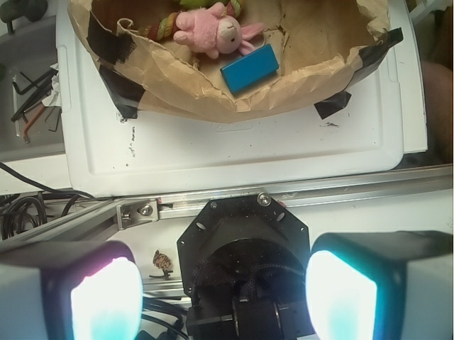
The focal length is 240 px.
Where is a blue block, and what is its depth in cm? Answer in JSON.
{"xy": [249, 69], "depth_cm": 27.1}
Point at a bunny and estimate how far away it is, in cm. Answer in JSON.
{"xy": [213, 31], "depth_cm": 24.7}
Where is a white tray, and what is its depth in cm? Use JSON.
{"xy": [234, 153], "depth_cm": 29.9}
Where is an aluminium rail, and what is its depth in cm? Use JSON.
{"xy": [299, 193], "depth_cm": 29.6}
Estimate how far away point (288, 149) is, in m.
0.295
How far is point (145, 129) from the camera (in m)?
0.303
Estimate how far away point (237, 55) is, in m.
0.286
